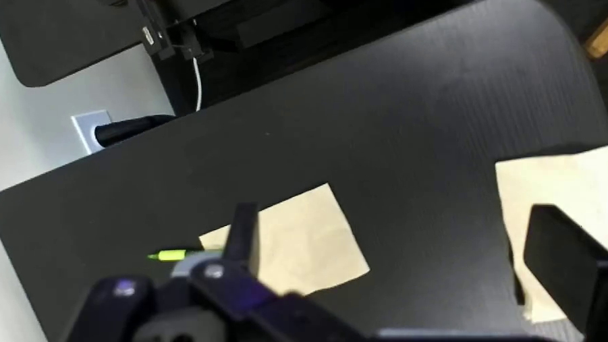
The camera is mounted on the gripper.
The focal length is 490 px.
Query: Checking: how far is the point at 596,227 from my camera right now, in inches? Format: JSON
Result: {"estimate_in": 19.4}
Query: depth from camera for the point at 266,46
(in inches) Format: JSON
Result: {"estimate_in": 63.0}
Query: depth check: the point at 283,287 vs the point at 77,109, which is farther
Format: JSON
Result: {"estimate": "point at 77,109"}
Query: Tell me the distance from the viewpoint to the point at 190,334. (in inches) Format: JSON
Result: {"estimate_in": 4.4}
